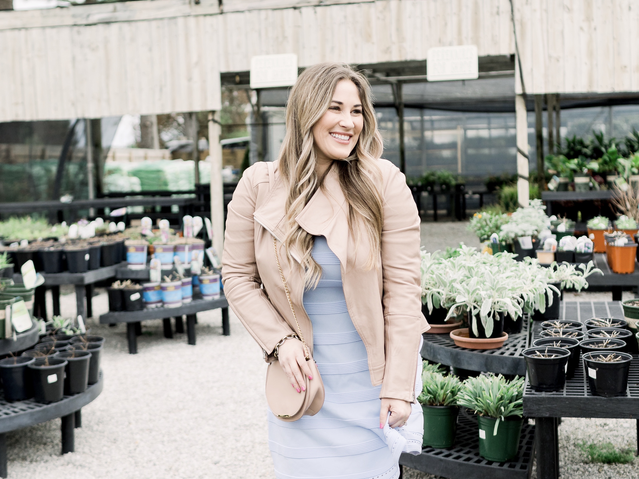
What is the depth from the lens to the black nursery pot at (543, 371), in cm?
274.6
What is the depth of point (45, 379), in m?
3.979
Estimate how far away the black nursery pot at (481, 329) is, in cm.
344.5
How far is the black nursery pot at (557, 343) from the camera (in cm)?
304.5
